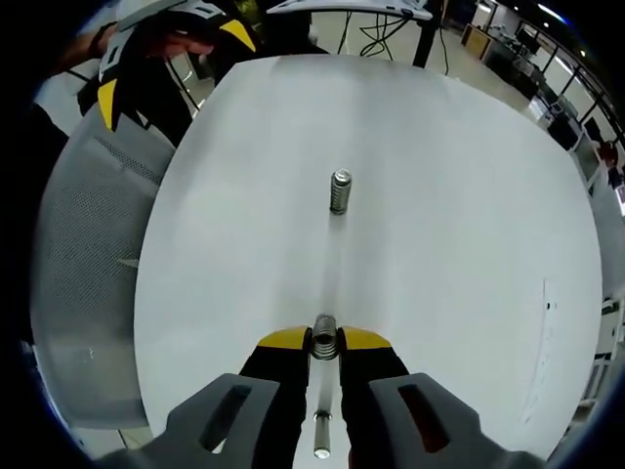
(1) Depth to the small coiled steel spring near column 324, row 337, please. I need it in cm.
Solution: Close to 11.0 centimeters.
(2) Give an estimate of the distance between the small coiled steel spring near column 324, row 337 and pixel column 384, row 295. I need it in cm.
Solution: Approximately 8.4 centimeters.
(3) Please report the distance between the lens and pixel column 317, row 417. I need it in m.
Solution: Pixel column 317, row 417 sits about 0.139 meters away.
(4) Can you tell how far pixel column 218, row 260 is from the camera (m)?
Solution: Roughly 0.186 meters from the viewpoint.
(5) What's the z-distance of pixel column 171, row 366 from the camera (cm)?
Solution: 15.1 centimeters, roughly.
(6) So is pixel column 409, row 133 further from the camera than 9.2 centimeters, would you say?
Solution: Yep
